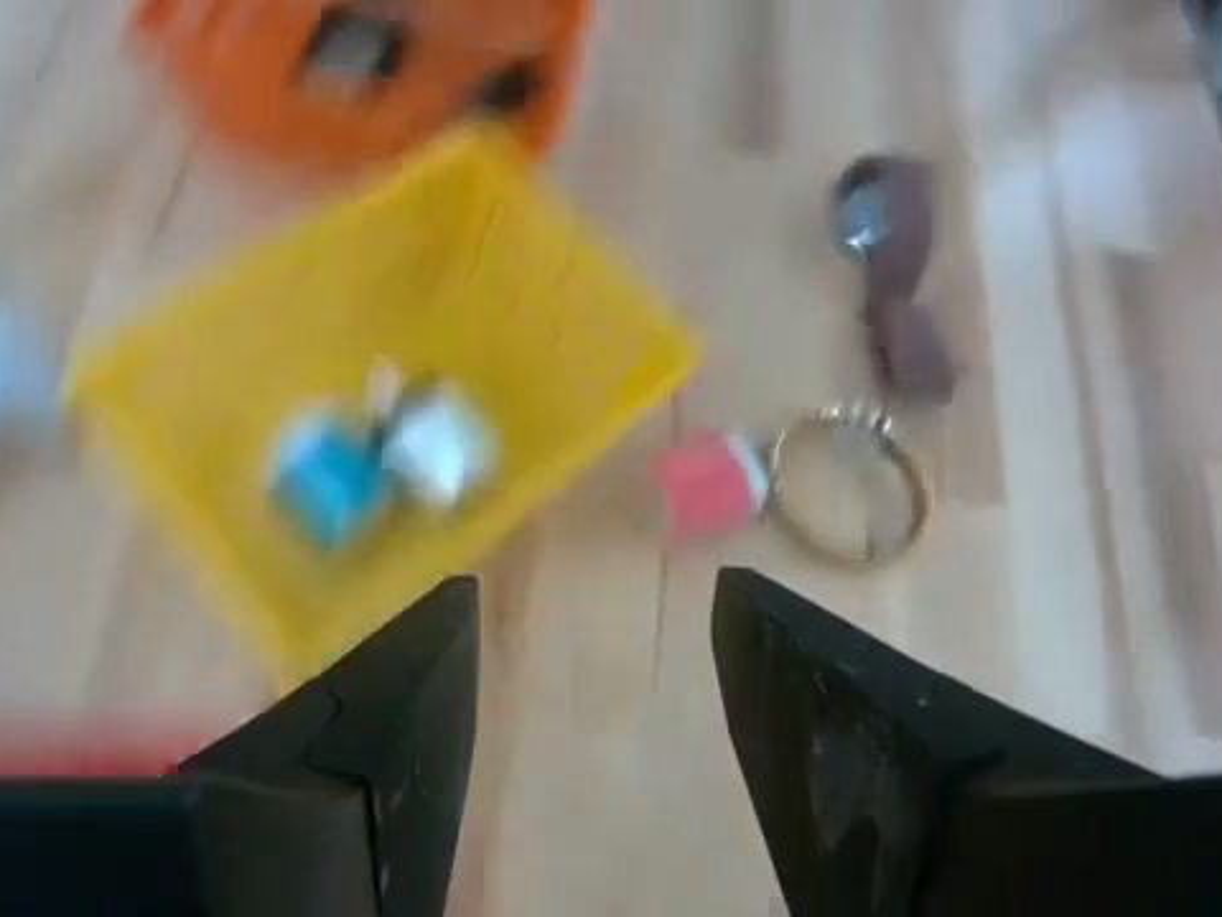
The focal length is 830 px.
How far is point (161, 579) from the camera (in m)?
0.262
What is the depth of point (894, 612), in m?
0.289
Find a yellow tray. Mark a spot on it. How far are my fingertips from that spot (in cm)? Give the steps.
Where the fingertips would meet: pixel (606, 611), depth ≈ 11.0 cm
Yellow tray: pixel (449, 276), depth ≈ 31.2 cm
Ahead = object depth - fingertip depth = 31.2 - 11.0 = 20.2 cm
Right of the fingertips ≈ -4.1 cm
Down from the fingertips ≈ -9.1 cm
Distance = √(ahead² + right² + down²) = √(20.2² + (-4.1)² + (-9.1)²) = 22.5 cm
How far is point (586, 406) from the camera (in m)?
0.298
